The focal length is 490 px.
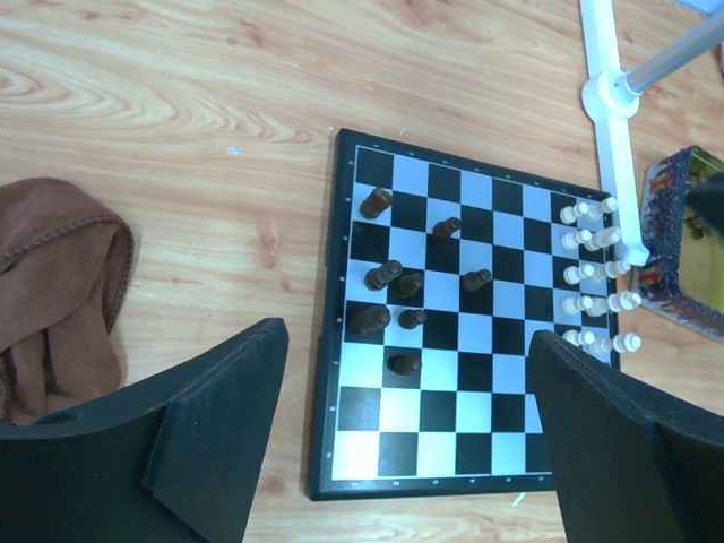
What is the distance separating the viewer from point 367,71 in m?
0.435

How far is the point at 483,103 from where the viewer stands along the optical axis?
0.468 metres

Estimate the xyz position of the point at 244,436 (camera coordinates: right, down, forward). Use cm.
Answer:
(-2.7, 3.9, 11.8)

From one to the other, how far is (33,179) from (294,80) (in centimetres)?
20.1

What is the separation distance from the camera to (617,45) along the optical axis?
1.795 feet

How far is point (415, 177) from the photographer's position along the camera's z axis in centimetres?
41.0

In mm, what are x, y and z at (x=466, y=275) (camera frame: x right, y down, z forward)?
(88, 3, 399)

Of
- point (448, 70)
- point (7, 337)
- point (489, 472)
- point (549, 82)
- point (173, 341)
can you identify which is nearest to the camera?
point (7, 337)

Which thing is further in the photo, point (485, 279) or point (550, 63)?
point (550, 63)

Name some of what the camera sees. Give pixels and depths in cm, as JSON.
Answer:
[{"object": "brown cloth", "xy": [23, 283], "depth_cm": 28.6}, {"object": "board", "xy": [417, 419], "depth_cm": 36.6}]

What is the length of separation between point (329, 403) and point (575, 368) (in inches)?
10.45

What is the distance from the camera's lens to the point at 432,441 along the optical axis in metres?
0.366

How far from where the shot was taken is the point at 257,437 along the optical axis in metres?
0.127

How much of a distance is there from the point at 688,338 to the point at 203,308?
48.2 cm

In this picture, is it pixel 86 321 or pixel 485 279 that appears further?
pixel 485 279

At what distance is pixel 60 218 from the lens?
303mm

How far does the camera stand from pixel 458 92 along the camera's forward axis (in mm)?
462

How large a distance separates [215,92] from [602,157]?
0.380 m
